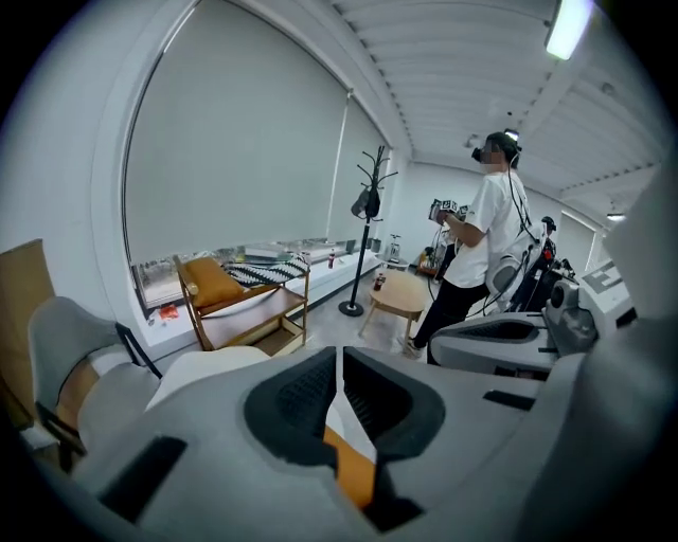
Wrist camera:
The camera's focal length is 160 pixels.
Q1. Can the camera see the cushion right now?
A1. yes

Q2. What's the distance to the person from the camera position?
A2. 0.61 m

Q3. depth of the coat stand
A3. 1.48 m

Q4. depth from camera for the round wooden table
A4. 1.26 m

